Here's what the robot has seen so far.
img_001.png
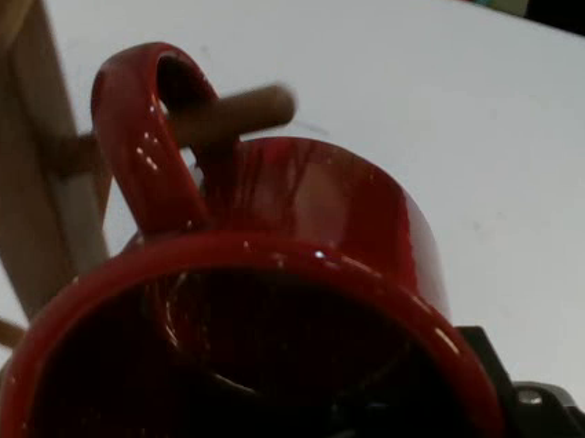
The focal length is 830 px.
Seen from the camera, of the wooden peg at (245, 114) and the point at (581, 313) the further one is the point at (581, 313).
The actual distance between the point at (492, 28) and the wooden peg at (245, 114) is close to 50 centimetres.
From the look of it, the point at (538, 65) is 62 centimetres from the camera.
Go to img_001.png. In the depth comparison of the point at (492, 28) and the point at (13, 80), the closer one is the point at (13, 80).
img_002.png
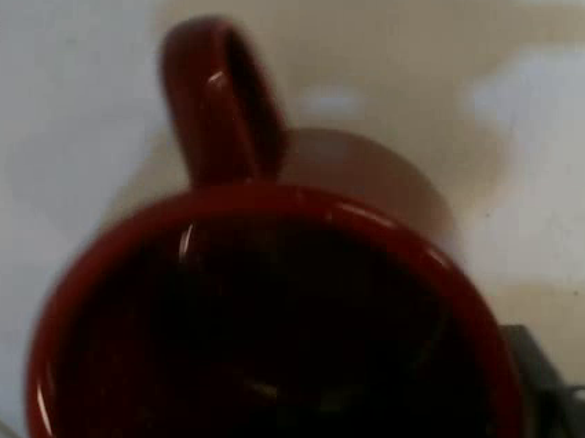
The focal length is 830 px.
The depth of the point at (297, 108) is 24 centimetres.
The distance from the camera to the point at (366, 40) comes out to 23 centimetres.
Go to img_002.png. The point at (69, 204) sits 26 centimetres from the camera.
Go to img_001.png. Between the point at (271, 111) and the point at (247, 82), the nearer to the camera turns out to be the point at (271, 111).
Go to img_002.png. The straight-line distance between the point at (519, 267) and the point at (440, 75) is 6 centimetres.
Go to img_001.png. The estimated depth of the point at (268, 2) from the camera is 65 centimetres.
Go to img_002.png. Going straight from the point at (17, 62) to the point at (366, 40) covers 10 centimetres.
